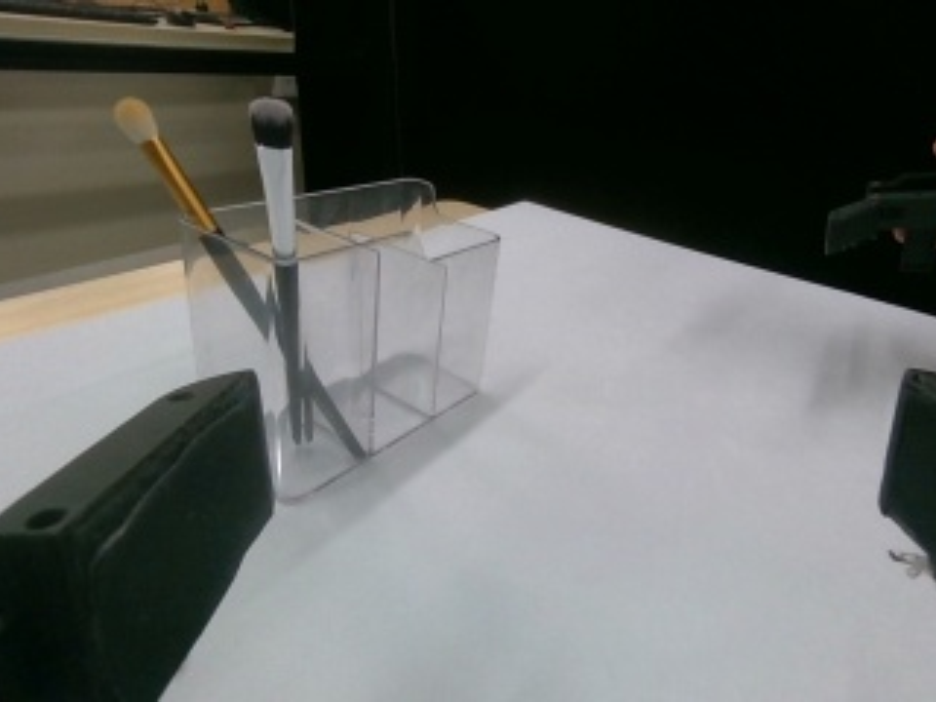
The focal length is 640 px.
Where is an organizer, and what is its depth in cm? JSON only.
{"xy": [355, 323], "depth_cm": 23.5}
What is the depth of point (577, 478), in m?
0.283
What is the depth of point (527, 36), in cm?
136.6
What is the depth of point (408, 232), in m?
0.316
